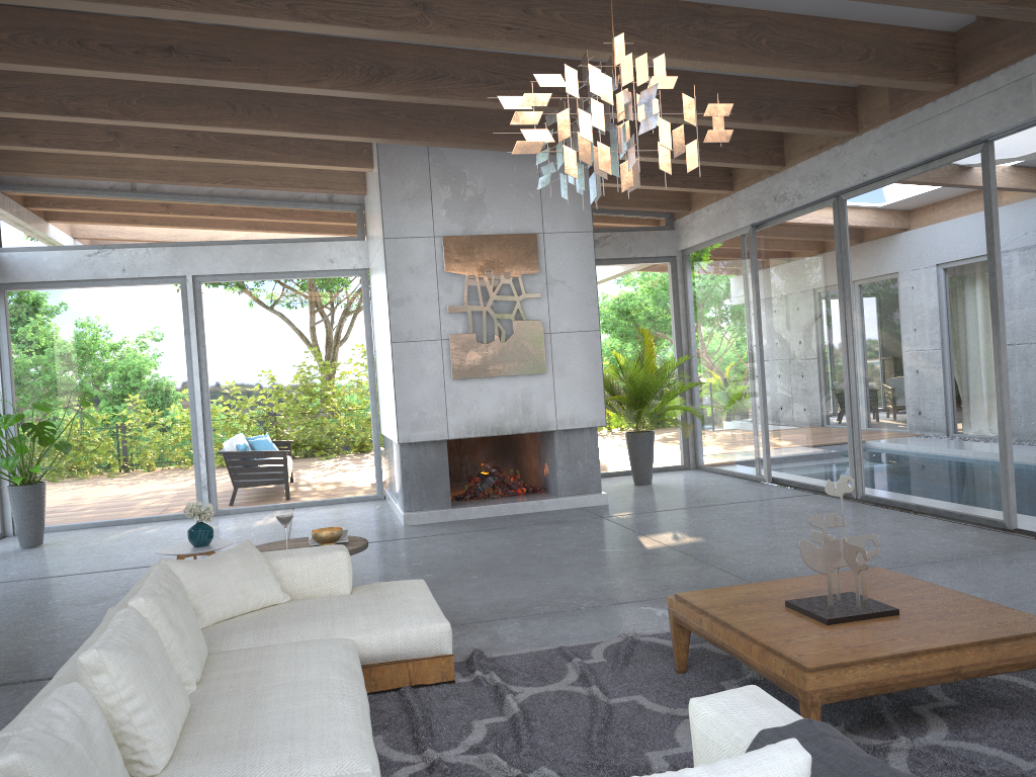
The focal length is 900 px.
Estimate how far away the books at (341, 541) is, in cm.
528.4
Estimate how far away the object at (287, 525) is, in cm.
488.9
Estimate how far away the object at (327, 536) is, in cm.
504.7
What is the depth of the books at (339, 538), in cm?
528.3
